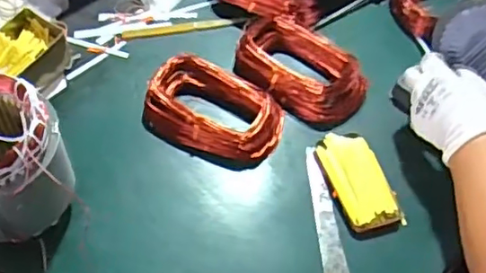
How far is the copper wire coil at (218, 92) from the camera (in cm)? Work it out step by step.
Edges: (148, 82), (277, 146)
Actual span ≈ 20.1 cm
Apparent span = √((277 - 148)² + (146 - 82)²) = 144 px
Focal length ≈ 580 px
Distance from the camera = focal length · actual span / apparent span = 580 · 20.1 / 144 = 81.0 cm
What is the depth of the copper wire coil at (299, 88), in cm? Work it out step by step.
Edges: (242, 33), (359, 109)
Actual span ≈ 20.4 cm
Apparent span = √((359 - 242)² + (109 - 33)²) = 140 px
Distance from the camera = focal length · actual span / apparent span = 580 · 20.4 / 140 = 84.5 cm
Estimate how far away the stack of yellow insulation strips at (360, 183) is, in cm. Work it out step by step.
Edges: (332, 133), (381, 228)
Actual span ≈ 14.1 cm
Apparent span = √((381 - 332)² + (228 - 133)²) = 107 px
Distance from the camera = focal length · actual span / apparent span = 580 · 14.1 / 107 = 76.4 cm
